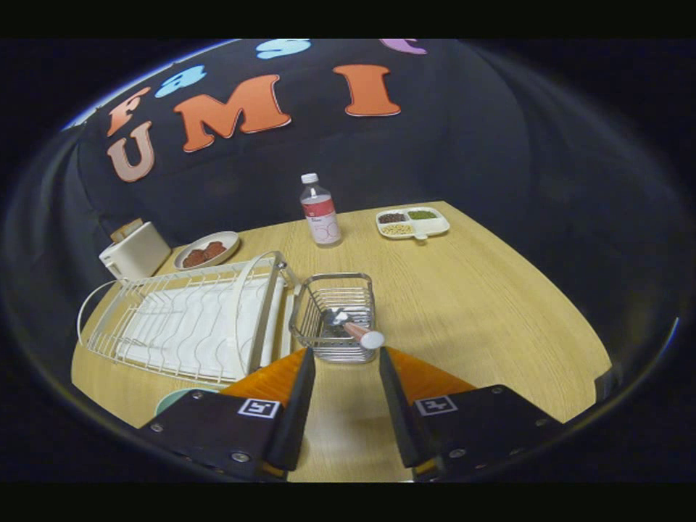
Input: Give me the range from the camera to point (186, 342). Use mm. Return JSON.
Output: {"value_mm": 313}
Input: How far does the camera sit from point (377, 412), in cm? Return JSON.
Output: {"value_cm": 20.0}
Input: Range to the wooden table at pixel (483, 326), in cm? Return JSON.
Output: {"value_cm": 28.0}
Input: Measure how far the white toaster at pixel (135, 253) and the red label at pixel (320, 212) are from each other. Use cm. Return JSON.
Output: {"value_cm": 56.1}
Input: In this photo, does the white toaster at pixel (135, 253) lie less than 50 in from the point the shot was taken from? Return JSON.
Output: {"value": true}
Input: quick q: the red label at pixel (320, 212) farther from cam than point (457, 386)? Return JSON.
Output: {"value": true}
